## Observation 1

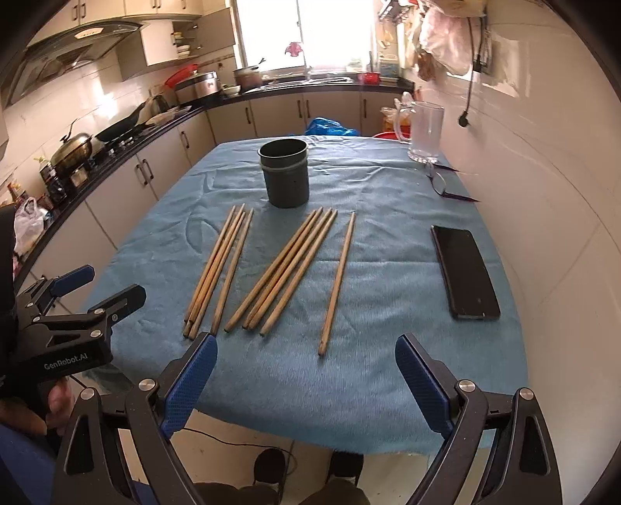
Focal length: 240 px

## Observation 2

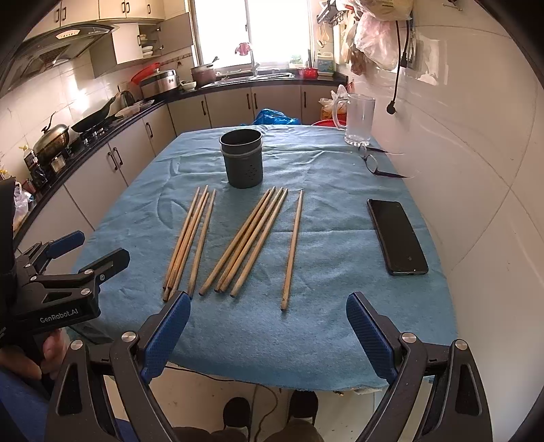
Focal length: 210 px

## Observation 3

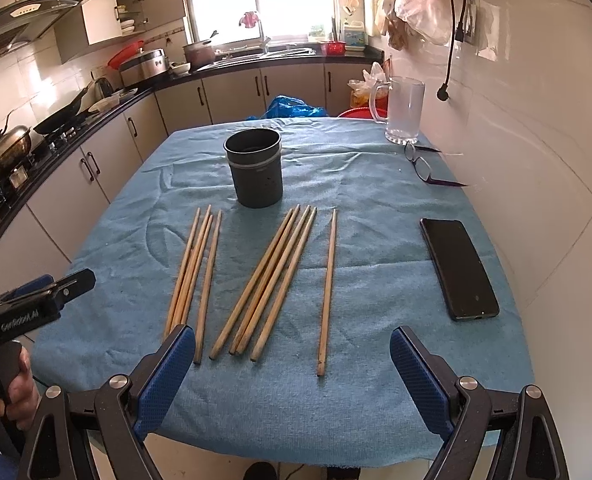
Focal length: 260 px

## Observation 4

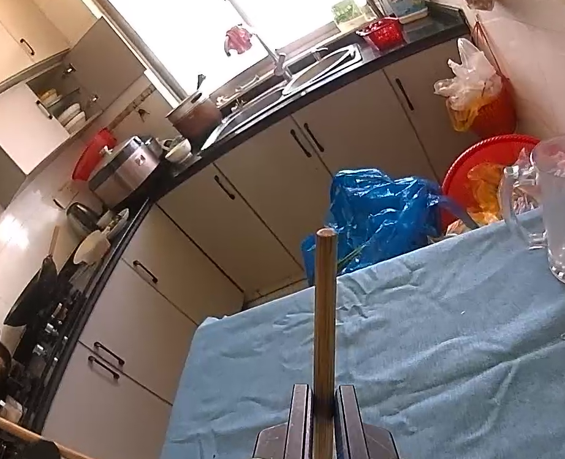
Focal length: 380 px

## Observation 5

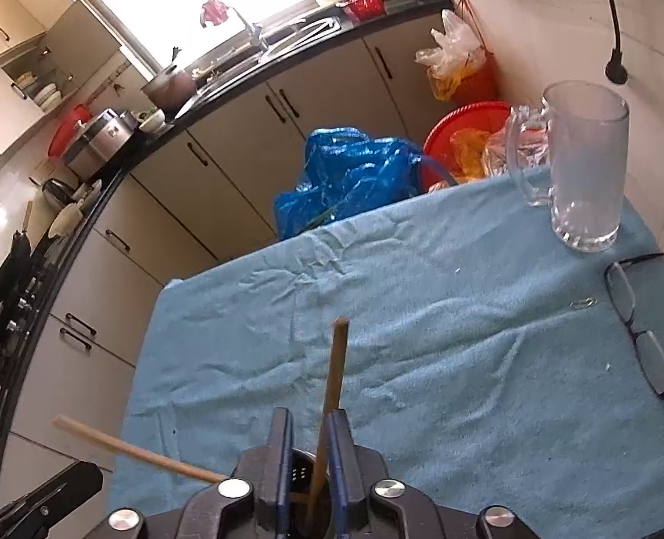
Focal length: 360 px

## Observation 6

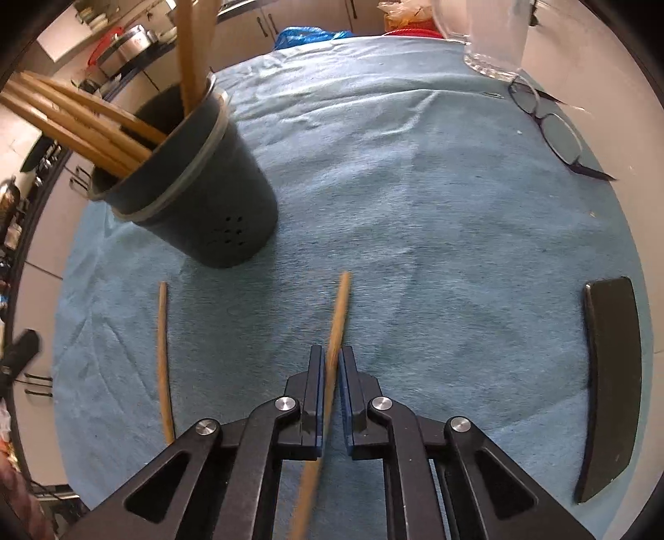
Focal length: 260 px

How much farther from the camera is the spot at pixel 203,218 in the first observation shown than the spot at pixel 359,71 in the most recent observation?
198 mm
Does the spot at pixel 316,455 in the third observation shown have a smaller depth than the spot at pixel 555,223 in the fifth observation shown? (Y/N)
Y
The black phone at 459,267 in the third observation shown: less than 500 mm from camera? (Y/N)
Y
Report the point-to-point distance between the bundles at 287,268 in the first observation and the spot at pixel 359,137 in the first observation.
about 514 mm
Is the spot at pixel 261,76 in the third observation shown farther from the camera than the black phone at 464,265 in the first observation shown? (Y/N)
Y
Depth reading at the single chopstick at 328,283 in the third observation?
about 287 mm
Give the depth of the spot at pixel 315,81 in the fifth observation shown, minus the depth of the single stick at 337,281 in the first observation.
848 mm
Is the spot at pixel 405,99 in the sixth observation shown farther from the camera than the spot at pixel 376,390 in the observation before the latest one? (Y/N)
N
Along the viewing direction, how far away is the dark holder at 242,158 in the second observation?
about 356 mm
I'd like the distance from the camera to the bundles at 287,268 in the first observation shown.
about 306 mm
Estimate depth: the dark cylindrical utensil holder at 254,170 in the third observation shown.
about 342 mm
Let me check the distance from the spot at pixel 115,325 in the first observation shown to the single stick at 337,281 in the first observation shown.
about 329 mm
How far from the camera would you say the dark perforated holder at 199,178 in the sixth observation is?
about 90 mm
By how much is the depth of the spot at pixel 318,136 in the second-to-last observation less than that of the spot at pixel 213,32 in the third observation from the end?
927 mm
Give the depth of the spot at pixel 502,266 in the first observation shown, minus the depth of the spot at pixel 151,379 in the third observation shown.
202 mm
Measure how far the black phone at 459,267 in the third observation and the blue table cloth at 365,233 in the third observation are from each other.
about 137 mm
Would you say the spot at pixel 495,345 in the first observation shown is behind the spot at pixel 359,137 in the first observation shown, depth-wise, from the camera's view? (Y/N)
N
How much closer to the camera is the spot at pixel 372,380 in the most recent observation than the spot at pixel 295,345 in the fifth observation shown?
279 mm
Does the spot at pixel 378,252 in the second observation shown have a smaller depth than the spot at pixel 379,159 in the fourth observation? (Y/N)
Y
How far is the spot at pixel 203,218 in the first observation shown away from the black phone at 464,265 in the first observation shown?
about 434 mm
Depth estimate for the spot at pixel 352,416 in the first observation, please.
about 184 mm
